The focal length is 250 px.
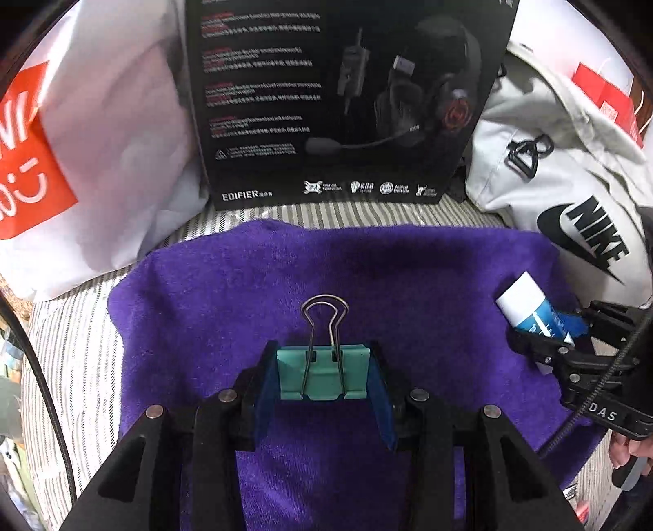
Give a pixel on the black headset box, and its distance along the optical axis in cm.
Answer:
[338,102], 12.5 cm

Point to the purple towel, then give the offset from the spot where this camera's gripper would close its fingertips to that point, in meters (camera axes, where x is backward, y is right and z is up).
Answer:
(408, 278), offset (-0.027, 0.056, 0.038)

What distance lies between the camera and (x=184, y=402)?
102 millimetres

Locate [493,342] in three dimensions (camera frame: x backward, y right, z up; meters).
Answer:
(-0.143, 0.120, -0.041)

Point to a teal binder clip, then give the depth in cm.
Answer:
(324,375), 10.5 cm

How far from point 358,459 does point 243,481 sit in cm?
6.0

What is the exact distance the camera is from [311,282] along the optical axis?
14.4 centimetres

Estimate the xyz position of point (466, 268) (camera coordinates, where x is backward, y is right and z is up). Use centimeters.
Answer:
(-16.4, 10.6, 1.1)

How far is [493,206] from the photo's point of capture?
195mm

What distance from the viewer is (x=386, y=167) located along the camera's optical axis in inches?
6.91

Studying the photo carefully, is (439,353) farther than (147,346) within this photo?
Yes

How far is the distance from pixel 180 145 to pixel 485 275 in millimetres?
238

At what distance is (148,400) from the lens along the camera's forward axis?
85 mm

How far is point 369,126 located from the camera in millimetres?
143

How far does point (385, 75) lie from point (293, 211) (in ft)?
0.406

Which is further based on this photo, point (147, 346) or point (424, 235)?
point (424, 235)

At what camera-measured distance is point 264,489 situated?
90 millimetres

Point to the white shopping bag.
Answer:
[102,143]

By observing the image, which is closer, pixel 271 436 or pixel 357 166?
pixel 271 436

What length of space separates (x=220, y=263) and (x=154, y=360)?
0.203 feet

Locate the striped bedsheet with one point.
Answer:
[73, 347]

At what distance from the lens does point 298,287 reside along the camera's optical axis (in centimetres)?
14.3
